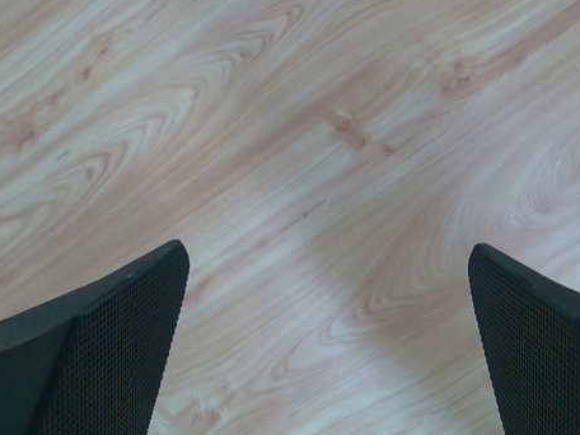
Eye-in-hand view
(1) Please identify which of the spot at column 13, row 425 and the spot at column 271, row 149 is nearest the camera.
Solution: the spot at column 13, row 425
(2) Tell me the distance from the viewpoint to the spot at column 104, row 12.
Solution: approximately 39 centimetres
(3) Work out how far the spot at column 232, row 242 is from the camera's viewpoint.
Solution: approximately 37 centimetres
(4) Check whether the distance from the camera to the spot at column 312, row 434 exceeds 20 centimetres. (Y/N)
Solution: Y
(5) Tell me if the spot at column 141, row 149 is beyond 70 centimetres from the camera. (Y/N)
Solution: N
